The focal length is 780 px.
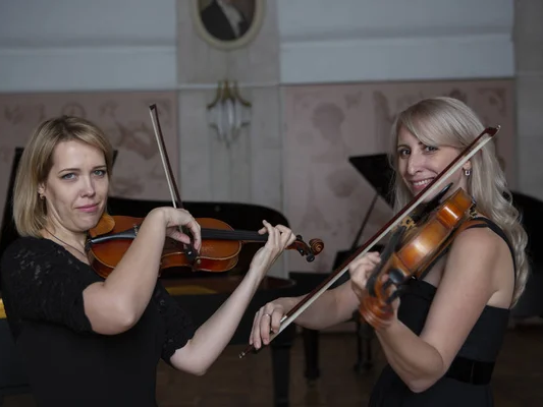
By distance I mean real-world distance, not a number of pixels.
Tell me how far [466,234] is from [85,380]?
1.01 metres

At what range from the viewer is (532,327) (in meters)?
8.10

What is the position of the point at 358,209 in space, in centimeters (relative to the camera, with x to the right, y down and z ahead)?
(90, 6, 815)

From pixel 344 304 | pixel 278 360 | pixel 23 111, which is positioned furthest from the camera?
pixel 23 111

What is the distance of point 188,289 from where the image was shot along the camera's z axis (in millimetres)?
4993

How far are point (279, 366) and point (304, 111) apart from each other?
13.9 feet

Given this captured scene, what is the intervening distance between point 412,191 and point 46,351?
1.05 metres

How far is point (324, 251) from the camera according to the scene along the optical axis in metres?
8.14

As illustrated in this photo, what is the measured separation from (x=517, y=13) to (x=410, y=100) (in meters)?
1.44

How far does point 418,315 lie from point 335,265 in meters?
4.21

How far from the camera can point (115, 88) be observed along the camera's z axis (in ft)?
26.5

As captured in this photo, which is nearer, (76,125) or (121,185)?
(76,125)

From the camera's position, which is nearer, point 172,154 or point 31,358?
point 31,358

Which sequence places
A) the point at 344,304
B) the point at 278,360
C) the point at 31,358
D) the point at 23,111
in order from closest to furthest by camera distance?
the point at 31,358 < the point at 344,304 < the point at 278,360 < the point at 23,111

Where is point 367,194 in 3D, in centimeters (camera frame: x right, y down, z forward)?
(100, -9, 816)

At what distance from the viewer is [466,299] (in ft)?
6.10

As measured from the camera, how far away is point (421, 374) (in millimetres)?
1757

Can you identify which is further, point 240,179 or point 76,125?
point 240,179

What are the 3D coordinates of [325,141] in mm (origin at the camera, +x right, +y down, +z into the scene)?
(560, -640, 8136)

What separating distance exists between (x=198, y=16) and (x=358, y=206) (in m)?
2.57

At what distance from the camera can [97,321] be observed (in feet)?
5.79

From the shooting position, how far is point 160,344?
2141 mm

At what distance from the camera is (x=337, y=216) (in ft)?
26.7
